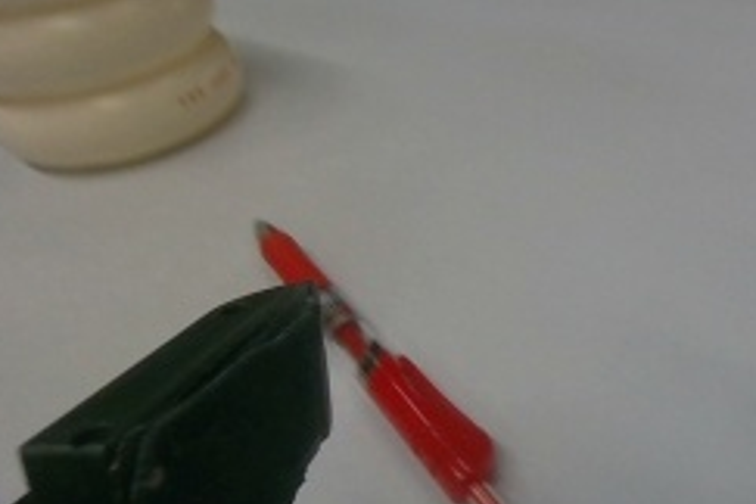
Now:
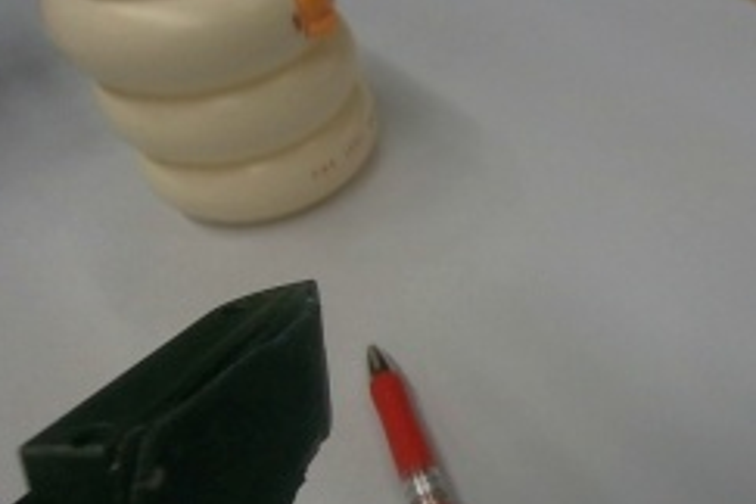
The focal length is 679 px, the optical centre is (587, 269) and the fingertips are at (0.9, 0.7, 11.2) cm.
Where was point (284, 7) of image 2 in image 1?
out of view
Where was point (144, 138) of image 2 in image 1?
out of view
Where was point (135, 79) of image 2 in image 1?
out of view
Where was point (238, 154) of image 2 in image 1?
[87, 79]
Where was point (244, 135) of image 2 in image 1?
[93, 57]
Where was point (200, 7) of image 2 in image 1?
out of view
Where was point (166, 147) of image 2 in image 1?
out of view
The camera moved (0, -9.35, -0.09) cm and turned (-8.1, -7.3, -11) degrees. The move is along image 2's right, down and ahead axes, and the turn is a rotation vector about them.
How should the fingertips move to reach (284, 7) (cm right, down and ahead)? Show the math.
Same point in image 1: out of view, so can't triangulate
Estimated depth ≈ 23.7 cm
Right of the camera = (x - centre x) * depth / focal length = (284 - 587) * 23.7 / 679 = -10.6 cm
Down from the camera = (y - centre y) * depth / focal length = (7 - 269) * 23.7 / 679 = -9.1 cm
From the fingertips = (right, down, depth) - fingertips = (-10.6, -9.1, 23.7) - (0.9, 0.7, 11.2) = (-11.5, -9.8, 12.5) cm
Between the fingers? no
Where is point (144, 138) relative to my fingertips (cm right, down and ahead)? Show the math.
Same point in image 1: out of view, so can't triangulate
Estimated depth ≈ 25.1 cm
Right of the camera = (x - centre x) * depth / focal length = (144 - 587) * 25.1 / 679 = -16.4 cm
Down from the camera = (y - centre y) * depth / focal length = (138 - 269) * 25.1 / 679 = -4.8 cm
From the fingertips = (right, down, depth) - fingertips = (-16.4, -4.8, 25.1) - (0.9, 0.7, 11.2) = (-17.3, -5.5, 13.9) cm
Between the fingers? no
